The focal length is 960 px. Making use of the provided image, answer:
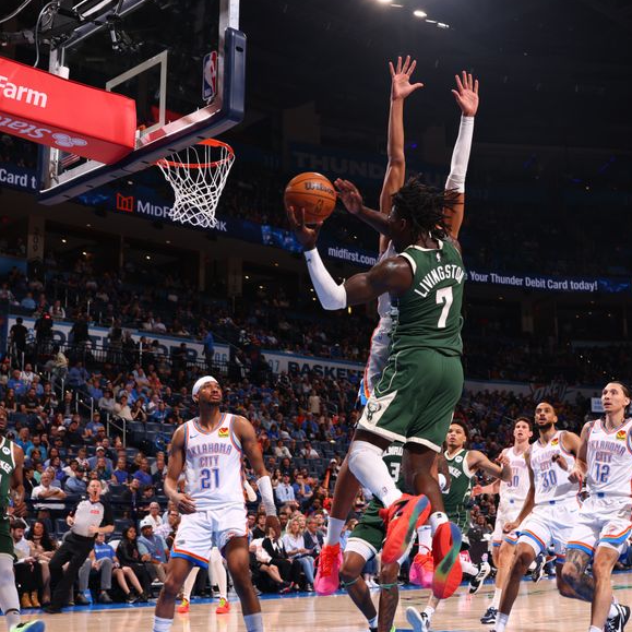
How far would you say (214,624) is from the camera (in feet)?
34.4

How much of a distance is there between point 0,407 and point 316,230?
391 cm

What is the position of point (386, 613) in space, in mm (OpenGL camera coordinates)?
(479, -2009, -6506)

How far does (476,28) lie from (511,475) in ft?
78.8

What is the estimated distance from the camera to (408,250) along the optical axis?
16.8 ft

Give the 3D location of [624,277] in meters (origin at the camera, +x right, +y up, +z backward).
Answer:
(12.36, 1.53, -38.23)

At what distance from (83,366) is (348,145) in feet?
65.3

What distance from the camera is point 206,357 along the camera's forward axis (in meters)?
25.0

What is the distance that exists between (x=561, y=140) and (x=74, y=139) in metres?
36.9

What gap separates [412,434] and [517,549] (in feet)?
11.1

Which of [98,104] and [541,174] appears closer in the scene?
[98,104]

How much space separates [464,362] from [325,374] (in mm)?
7701

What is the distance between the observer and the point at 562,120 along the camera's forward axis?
1618 inches

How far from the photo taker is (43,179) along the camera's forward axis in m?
9.24

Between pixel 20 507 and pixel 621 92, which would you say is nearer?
pixel 20 507

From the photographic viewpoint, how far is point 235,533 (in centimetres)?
660

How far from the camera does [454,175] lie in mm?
5885

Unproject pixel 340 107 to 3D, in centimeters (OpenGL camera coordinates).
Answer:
(94, 813, -3734)

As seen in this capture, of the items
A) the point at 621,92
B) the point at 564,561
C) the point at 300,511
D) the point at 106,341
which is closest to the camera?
the point at 564,561

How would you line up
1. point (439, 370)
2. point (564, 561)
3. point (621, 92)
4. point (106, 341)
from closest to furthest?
point (439, 370)
point (564, 561)
point (106, 341)
point (621, 92)

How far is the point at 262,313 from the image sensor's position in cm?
3031

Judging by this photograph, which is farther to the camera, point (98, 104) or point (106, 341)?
point (106, 341)

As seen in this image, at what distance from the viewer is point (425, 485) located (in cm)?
507
